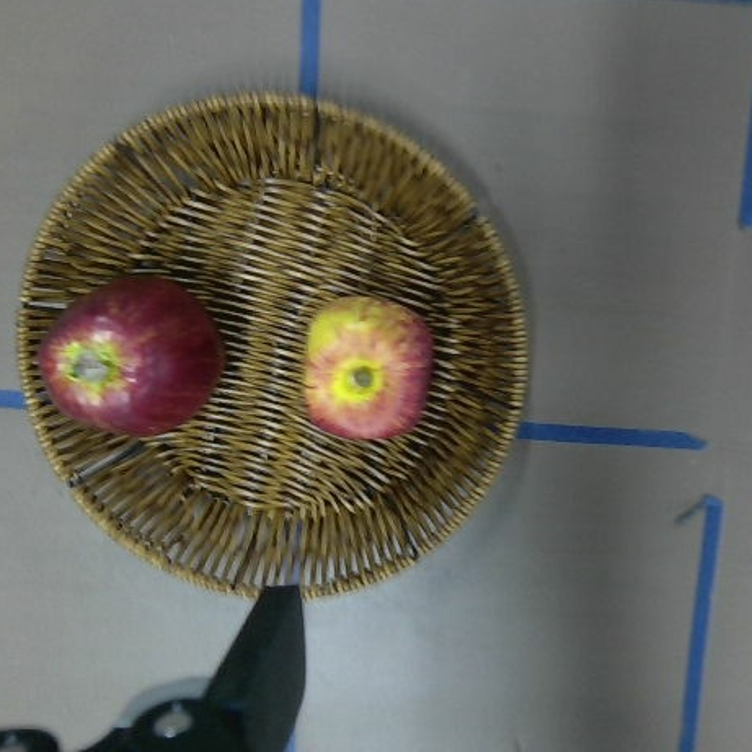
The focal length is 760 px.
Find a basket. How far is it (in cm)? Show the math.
Location: (279, 204)
Opposite edges: (18, 345), (526, 345)
Span in the image = 526 - 18 = 508 px
Real span: about 24.7 cm
Distance from the camera = focal length * real span / span in the image = 760 * 24.7 / 508 = 37.0 cm
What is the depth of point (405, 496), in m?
0.41
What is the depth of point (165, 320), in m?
0.34
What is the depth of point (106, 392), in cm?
32.9
